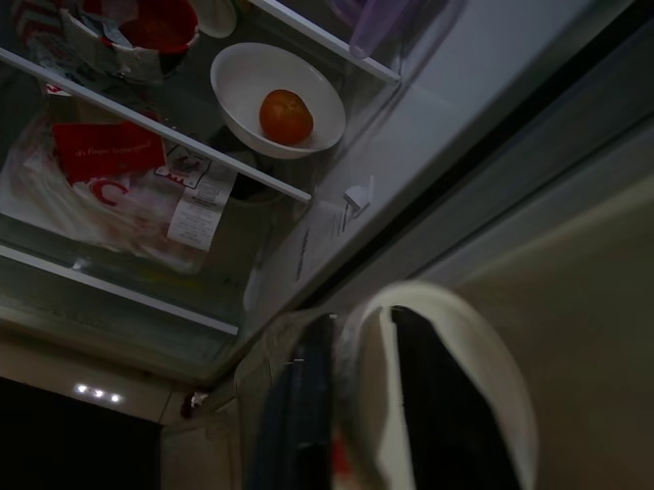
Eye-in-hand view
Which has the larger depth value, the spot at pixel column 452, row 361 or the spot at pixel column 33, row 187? the spot at pixel column 33, row 187
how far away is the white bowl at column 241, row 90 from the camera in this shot 49.8 centimeters
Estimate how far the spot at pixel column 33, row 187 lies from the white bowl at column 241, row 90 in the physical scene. 29.1 centimeters
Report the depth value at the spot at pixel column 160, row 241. 55.8 centimeters
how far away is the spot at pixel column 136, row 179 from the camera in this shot 53.0 centimeters
